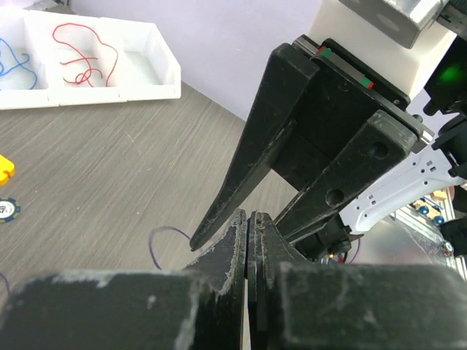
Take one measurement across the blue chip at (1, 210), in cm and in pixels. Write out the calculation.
Physical size ≈ 3.5 cm
Edge pixels: (1, 222), (2, 198)
Size in pixels = sqrt((2 - 1)^2 + (222 - 198)^2) = 24 px
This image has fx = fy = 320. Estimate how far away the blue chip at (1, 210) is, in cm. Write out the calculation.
Depth = focal length * physical size / size in pixels = 320 * 3.5 / 24 = 46.7 cm
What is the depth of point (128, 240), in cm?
51.0
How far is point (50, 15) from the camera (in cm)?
58.0
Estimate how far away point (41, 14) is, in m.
0.571
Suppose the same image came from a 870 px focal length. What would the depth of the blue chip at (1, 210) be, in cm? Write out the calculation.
Depth = focal length * physical size / size in pixels = 870 * 3.5 / 24 = 126.9 cm
